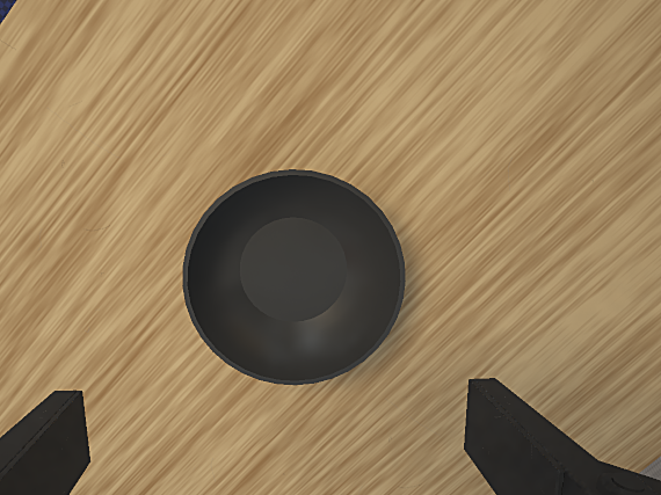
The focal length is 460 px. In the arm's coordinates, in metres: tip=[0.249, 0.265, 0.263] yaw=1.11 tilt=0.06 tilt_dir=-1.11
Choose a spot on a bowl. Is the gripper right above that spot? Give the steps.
Bowl: pixel (293, 277)
Going straight down, the gripper lands at: (284, 269)
Gap right in the picture ≈ 0.006 m
Gap up in the picture ≈ -0.006 m
Picture right, in the arm's axes = (cos(yaw), sin(yaw)) = (cos(1.11), sin(1.11)) = (0.445, 0.896)
Picture up, in the arm's axes = (-sin(yaw), cos(yaw)) = (-0.896, 0.445)
Move = gap right * picture right + gap up * picture up = 0.006 * (0.445, 0.896) + (-0.006) * (-0.896, 0.445) = (0.008, 0.003) m
Target = tip + move = (0.249, 0.265) + (0.008, 0.003) = (0.257, 0.268) m
Length of the move = sqrt(0.008^2 + 0.003^2) = 0.009 m
Lined up (within 0.02 m)? 0.009 < 0.02, so yes
